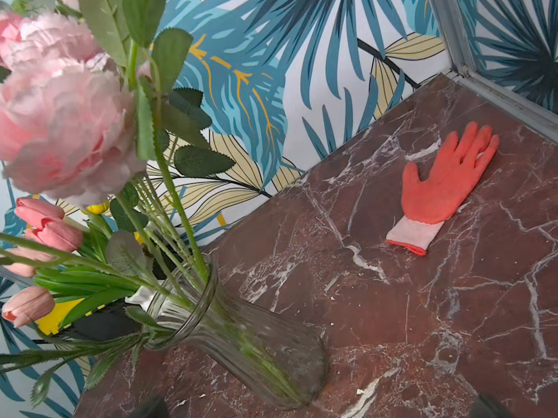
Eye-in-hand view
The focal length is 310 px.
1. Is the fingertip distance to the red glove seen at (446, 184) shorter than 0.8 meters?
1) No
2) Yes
2
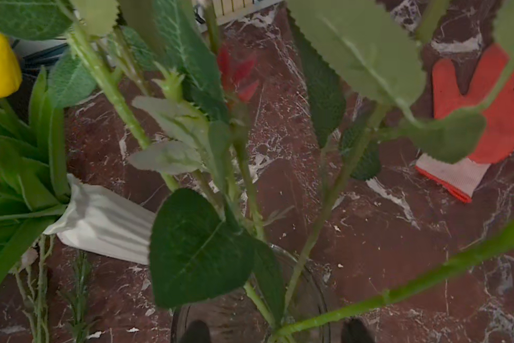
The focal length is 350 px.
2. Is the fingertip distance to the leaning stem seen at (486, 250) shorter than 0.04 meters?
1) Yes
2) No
2
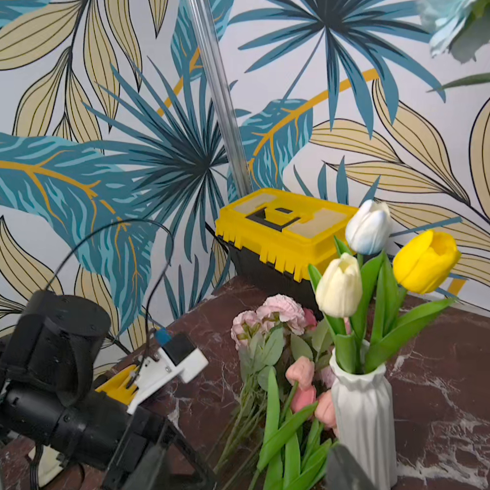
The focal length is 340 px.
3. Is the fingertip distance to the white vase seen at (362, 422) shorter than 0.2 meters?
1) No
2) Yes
1
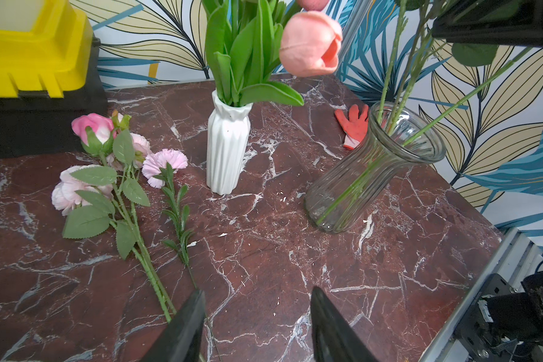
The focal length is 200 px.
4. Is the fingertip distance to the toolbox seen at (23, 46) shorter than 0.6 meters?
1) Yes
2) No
1
